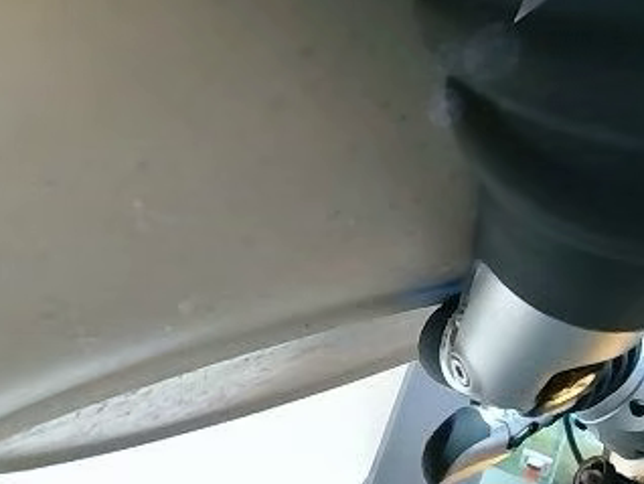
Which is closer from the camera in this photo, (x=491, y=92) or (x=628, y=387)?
(x=491, y=92)

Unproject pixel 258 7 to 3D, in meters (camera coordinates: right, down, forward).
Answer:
(-0.008, -0.031, 0.084)

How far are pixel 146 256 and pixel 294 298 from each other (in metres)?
0.024

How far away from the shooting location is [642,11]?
0.224ft

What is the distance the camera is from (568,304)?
0.102 meters

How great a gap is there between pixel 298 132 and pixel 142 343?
42 mm

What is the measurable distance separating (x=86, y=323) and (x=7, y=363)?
0.047ft

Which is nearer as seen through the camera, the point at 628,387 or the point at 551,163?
the point at 551,163

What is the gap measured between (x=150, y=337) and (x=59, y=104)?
3.8 cm

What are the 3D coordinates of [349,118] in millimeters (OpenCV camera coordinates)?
(4, -18, 92)

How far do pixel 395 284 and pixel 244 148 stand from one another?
0.116 ft

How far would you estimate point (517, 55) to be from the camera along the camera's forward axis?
7.8cm

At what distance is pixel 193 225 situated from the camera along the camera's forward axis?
3.72 inches

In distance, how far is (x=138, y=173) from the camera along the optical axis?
0.090 m

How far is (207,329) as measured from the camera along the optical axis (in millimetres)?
102

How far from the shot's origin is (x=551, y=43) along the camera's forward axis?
0.252ft

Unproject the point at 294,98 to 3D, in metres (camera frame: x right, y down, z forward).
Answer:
(-0.004, -0.020, 0.089)

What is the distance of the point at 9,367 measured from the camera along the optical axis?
99 mm

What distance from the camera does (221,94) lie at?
87 millimetres

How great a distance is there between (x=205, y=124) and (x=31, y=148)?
0.079 ft
